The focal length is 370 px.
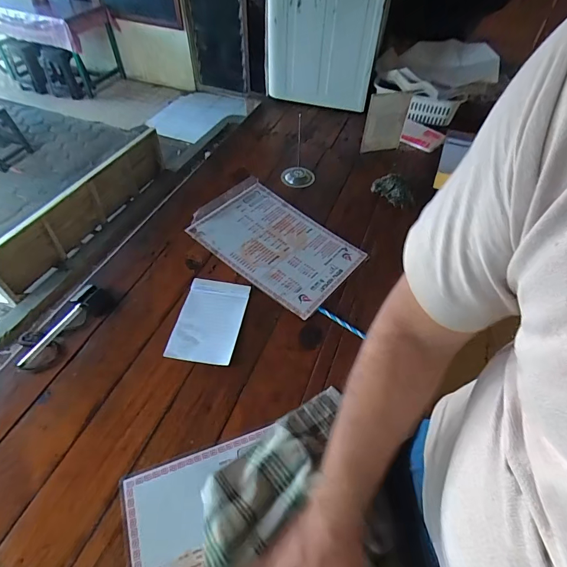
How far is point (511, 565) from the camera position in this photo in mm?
238

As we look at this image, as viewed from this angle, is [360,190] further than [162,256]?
Yes

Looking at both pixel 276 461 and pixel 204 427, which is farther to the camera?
pixel 204 427

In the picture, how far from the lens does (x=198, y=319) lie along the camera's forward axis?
2.038 feet

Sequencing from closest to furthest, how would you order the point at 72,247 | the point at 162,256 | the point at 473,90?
1. the point at 162,256
2. the point at 473,90
3. the point at 72,247

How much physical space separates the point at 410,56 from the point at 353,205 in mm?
667

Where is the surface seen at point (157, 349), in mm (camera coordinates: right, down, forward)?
(-202, 106, 586)

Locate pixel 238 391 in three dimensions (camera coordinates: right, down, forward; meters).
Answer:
(-0.067, 0.162, 0.548)

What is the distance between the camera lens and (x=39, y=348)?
568 mm

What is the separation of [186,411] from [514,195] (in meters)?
0.477

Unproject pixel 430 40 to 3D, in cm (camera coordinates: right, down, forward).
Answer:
(47.0, -77.9, 117.4)

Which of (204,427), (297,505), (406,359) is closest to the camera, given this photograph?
(406,359)

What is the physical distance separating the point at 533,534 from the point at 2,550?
1.755ft

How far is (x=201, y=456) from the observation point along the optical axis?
48.5cm

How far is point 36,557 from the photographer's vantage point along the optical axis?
1.361ft

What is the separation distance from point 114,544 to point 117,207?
2.471m

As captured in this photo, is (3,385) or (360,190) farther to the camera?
(360,190)

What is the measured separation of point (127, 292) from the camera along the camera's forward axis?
65.0cm

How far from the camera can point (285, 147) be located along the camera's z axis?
1.000 meters

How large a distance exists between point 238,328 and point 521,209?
48.0 centimetres

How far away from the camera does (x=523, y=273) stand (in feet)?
0.693

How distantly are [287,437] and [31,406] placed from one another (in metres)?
0.374

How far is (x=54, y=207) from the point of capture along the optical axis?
2.017 metres
